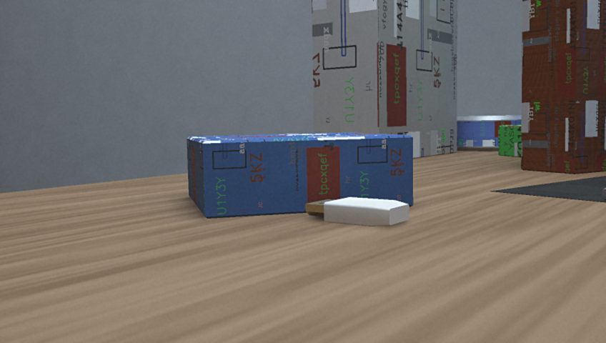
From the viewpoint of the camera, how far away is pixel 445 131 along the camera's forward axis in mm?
600

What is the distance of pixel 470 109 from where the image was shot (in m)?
2.953

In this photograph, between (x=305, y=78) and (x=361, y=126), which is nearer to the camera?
(x=361, y=126)

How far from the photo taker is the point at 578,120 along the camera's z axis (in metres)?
0.377

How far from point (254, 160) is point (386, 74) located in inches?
11.40

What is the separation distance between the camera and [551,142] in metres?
0.392

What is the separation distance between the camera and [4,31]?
9.138 ft

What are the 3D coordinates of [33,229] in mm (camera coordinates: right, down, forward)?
(-93, 20, 221)

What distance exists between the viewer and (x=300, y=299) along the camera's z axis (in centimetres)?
12.9

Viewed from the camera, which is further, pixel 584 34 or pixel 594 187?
pixel 584 34

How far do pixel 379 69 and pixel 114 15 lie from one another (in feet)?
8.377

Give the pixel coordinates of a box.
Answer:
[296, 171]

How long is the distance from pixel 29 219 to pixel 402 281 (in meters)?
0.163

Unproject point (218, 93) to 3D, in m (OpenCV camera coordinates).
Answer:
(-0.380, -0.351, 2.869)

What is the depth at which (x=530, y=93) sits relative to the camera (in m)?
0.404

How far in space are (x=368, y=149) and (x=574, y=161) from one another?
187 millimetres

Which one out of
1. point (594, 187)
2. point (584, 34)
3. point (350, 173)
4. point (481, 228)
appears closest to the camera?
point (481, 228)

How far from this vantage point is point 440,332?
0.107m
